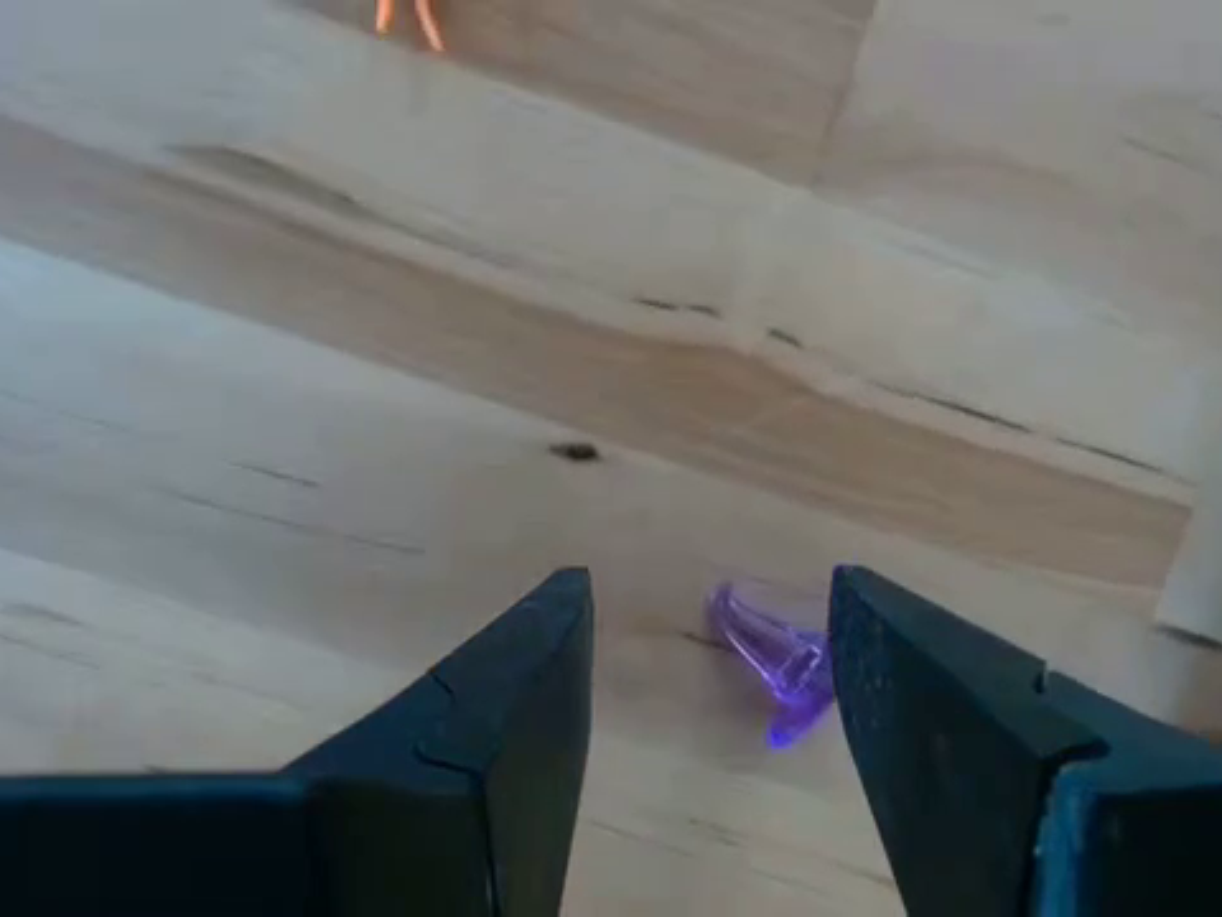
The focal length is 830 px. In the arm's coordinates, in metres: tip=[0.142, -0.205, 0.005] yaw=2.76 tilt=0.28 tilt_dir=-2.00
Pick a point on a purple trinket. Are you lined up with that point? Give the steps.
Purple trinket: pixel (770, 655)
Going straight down, the gripper lands at: (711, 568)
Gap right in the picture ≈ 0.009 m
Gap up in the picture ≈ -0.014 m
Picture right, in the arm's axes = (cos(yaw), sin(yaw)) = (cos(2.76), sin(2.76)) = (-0.928, 0.372)
Picture up, in the arm's axes = (-sin(yaw), cos(yaw)) = (-0.372, -0.928)
Move = gap right · picture right + gap up · picture up = 0.009 · (-0.928, 0.372) + (-0.014) · (-0.372, -0.928) = (-0.003, 0.016) m
Goal = tip + move = (0.142, -0.205) + (-0.003, 0.016) = (0.139, -0.189) m
Length of the move = √((-0.003)² + 0.016²) = 0.016 m
Lined up (within 0.02 m)? 0.016 < 0.02, so yes
